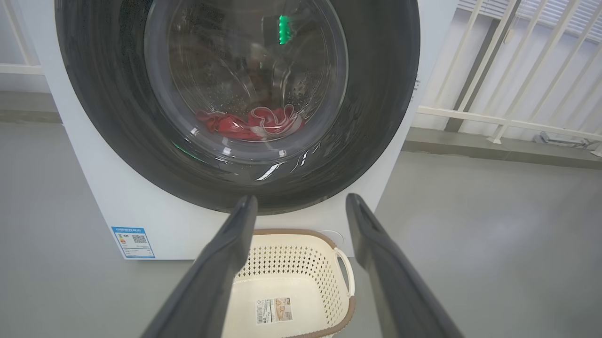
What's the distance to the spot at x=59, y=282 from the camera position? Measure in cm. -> 50.7
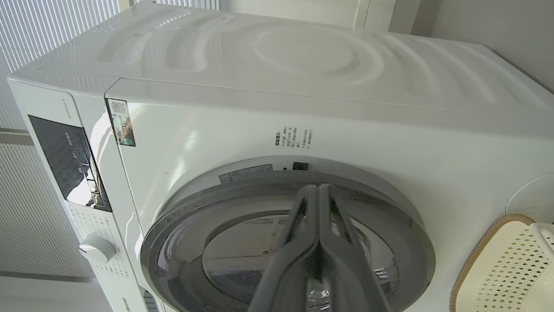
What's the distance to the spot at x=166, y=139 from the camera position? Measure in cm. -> 41.6
